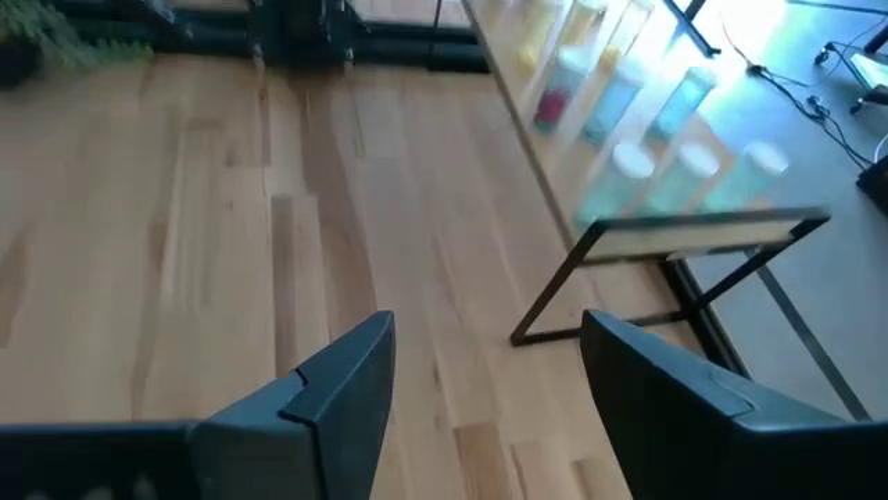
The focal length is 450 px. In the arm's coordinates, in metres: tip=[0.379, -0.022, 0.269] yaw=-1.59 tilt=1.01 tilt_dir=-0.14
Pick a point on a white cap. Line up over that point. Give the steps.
White cap: pixel (633, 161)
Spot straight below the gripper: (394, 496)
Gap right in the image ≈ 0.121 m
Gap up in the image ≈ 0.164 m
Image right, in the arm's axes = (cos(yaw), sin(yaw)) = (cos(-1.59), sin(-1.59)) = (-0.019, -1.000)
Image up, in the arm's axes = (-sin(yaw), cos(yaw)) = (1.000, -0.019)
Move = gap right · image right + gap up · image up = 0.121 · (-0.019, -1.000) + 0.164 · (1.000, -0.019) = (0.162, -0.124) m
Target = tip + move = (0.379, -0.022) + (0.162, -0.124) = (0.541, -0.146) m
Length of the move = √(0.162² + (-0.124)²) = 0.204 m
Lined up before moving (within 0.02 m)? 0.204 ≥ 0.02, so no
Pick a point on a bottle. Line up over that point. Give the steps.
Bottle: pixel (763, 164)
Spot straight below the gripper: (394, 496)
Gap right in the image ≈ 0.211 m
Gap up in the image ≈ 0.171 m
Image right, in the arm's axes = (cos(yaw), sin(yaw)) = (cos(-1.59), sin(-1.59)) = (-0.019, -1.000)
Image up, in the arm's axes = (-sin(yaw), cos(yaw)) = (1.000, -0.019)
Move = gap right · image right + gap up · image up = 0.211 · (-0.019, -1.000) + 0.171 · (1.000, -0.019) = (0.167, -0.214) m
Target = tip + move = (0.379, -0.022) + (0.167, -0.214) = (0.546, -0.236) m
Length of the move = √(0.167² + (-0.214)²) = 0.271 m
Lined up before moving (within 0.02 m)? 0.271 ≥ 0.02, so no
